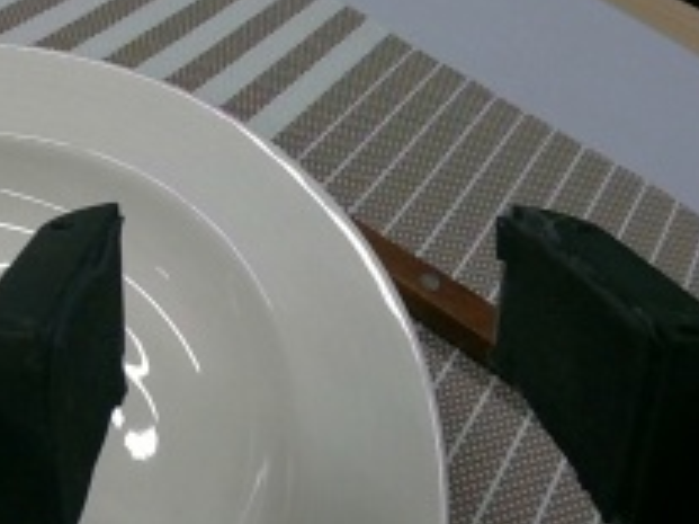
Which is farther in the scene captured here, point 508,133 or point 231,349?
point 508,133

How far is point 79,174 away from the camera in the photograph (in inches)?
7.40

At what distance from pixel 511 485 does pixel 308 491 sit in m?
0.070

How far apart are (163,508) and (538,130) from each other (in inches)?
7.96

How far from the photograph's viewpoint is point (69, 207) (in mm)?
188

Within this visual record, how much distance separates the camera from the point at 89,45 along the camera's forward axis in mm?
252

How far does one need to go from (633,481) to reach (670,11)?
398 millimetres

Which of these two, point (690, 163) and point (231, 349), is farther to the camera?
point (690, 163)

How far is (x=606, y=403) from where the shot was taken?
82 mm

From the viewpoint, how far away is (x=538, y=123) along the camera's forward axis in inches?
11.52

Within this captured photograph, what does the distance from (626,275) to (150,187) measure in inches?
5.22

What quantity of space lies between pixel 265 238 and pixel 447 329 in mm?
64

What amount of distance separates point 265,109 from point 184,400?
0.401 feet

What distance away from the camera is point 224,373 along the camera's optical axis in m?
0.173

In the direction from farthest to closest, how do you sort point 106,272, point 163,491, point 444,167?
point 444,167
point 163,491
point 106,272

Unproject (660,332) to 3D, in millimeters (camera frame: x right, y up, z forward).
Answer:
(29, -7, 76)

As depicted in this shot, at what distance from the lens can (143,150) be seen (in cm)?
19.0

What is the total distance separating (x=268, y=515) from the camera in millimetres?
151

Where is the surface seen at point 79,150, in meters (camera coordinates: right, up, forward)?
(-0.073, 0.030, 0.188)

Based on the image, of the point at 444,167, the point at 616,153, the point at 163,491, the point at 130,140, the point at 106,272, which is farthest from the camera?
the point at 616,153

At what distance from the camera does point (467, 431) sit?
204 mm

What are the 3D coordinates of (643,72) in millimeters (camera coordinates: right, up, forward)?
(127, 83, 335)

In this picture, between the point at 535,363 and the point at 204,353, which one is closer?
the point at 535,363
